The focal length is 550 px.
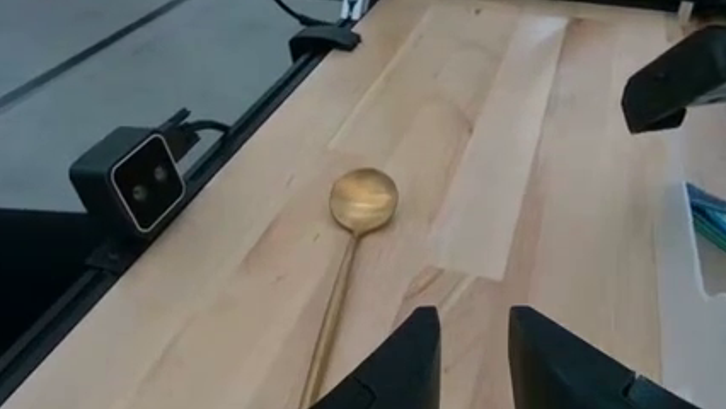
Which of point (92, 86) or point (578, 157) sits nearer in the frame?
point (578, 157)

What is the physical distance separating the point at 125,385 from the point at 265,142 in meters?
0.192

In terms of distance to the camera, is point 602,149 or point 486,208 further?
point 602,149

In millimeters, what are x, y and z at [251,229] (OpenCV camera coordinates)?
(-63, 15, 329)

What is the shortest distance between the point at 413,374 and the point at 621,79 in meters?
0.433

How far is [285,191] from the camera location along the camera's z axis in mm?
353

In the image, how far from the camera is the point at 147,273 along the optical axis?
1.007ft

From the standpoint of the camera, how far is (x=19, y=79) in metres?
2.018

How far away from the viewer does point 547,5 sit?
55.3 cm

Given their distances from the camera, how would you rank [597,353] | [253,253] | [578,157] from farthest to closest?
[578,157] > [253,253] > [597,353]

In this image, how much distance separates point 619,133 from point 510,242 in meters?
0.142

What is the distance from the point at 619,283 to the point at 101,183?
26.7 centimetres

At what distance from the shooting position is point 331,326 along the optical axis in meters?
0.269

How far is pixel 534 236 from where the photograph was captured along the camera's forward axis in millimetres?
305

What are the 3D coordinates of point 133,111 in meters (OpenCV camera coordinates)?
(-0.698, -0.284, 1.821)

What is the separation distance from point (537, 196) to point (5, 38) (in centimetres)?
249.2

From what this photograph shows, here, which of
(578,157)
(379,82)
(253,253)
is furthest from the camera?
(379,82)

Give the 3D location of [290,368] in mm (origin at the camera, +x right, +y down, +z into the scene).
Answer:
(-32, 74, 253)

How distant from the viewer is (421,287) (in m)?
0.283

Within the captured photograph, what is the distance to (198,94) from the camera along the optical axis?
6.150ft

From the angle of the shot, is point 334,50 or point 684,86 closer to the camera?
point 684,86

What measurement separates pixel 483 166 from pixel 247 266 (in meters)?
0.160

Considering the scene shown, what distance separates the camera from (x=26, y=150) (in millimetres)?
1690
